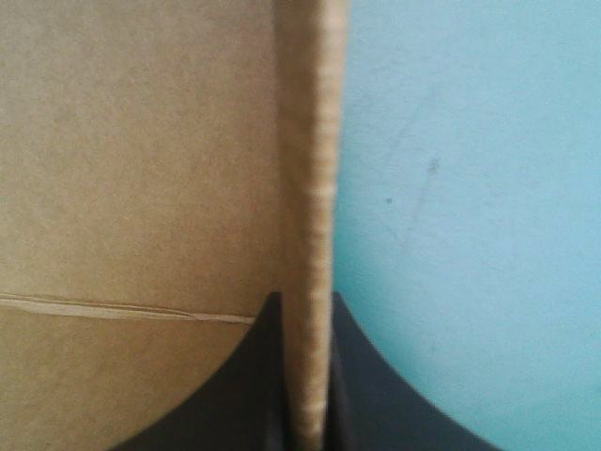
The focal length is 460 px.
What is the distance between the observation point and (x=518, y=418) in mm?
305

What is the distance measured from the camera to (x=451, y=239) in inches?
12.38

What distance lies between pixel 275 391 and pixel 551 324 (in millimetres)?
290

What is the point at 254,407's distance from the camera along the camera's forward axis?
7.0 centimetres

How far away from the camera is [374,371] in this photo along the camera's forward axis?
83 millimetres

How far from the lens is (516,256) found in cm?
31.1

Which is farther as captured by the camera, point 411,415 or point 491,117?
point 491,117

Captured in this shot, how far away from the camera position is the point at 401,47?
1.057ft

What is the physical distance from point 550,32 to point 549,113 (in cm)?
5.5

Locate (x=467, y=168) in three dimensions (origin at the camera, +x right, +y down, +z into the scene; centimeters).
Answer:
(11.4, -2.4, 31.6)

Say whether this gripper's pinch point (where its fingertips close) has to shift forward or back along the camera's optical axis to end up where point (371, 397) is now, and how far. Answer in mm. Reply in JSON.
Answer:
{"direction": "back", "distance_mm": 49}

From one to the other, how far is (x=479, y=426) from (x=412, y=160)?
0.180 metres

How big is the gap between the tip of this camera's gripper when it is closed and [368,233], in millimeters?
202

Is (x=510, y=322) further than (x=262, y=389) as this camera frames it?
Yes

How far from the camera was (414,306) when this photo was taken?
314 mm

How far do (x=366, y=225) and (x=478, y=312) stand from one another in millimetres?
93

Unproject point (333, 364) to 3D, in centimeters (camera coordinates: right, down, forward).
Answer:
(0.6, 2.9, 8.4)

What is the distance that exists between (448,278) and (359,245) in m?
0.063

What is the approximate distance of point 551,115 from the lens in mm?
313

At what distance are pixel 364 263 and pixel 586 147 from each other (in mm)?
165

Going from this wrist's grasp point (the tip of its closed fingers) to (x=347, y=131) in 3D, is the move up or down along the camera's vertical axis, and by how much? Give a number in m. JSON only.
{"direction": "up", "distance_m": 0.083}

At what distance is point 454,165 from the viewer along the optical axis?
317mm

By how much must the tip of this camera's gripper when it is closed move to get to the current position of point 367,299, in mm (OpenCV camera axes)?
(45, 33, 195)

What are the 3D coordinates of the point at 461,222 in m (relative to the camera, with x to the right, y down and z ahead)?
(0.109, 0.013, 0.315)

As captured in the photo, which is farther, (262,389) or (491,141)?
(491,141)
